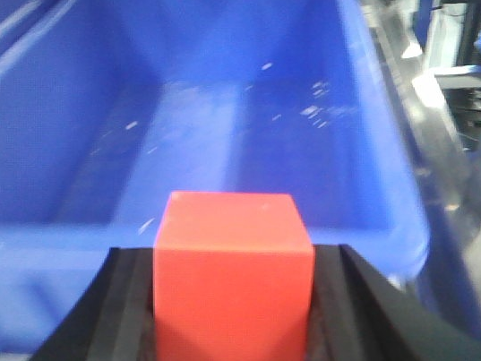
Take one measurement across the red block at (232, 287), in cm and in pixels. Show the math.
Physical size ≈ 3.4 cm
Edge pixels: (153, 285), (312, 289)
Apparent size = sqrt((312 - 153)^2 + (289 - 285)^2) = 159 px
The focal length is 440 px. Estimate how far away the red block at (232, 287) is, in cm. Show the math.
Distance from the camera = focal length * physical size / apparent size = 440 * 3.4 / 159 = 9.4 cm
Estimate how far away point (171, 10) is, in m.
0.65
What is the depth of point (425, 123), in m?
0.57
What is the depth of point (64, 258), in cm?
26.5
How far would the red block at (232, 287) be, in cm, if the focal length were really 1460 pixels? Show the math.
Distance from the camera = focal length * physical size / apparent size = 1460 * 3.4 / 159 = 31.2 cm
